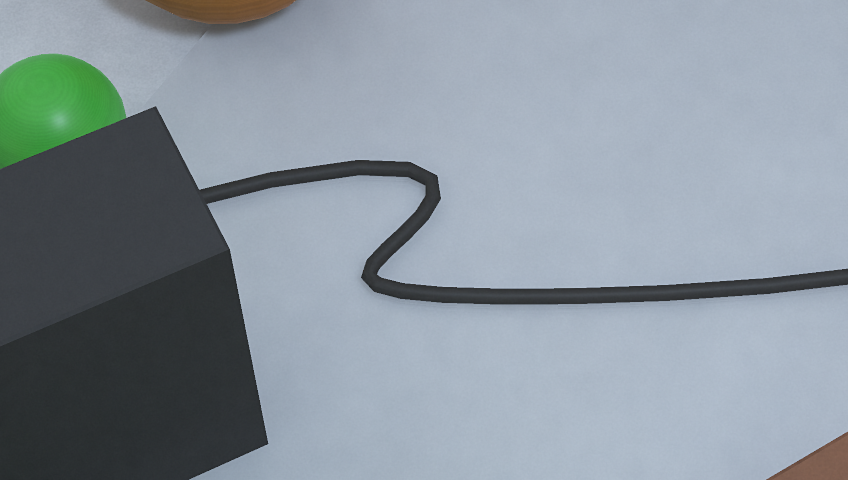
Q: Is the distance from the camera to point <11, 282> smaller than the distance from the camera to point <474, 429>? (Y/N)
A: Y.
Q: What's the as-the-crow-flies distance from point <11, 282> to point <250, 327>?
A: About 4.5 in.
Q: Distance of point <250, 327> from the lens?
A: About 20.9 in.
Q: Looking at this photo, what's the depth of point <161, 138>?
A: About 17.4 in.
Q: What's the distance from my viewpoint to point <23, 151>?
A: About 20.5 in.
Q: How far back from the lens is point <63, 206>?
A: About 17.0 in.
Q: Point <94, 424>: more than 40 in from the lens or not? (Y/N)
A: N.
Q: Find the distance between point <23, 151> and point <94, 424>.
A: About 3.7 in.
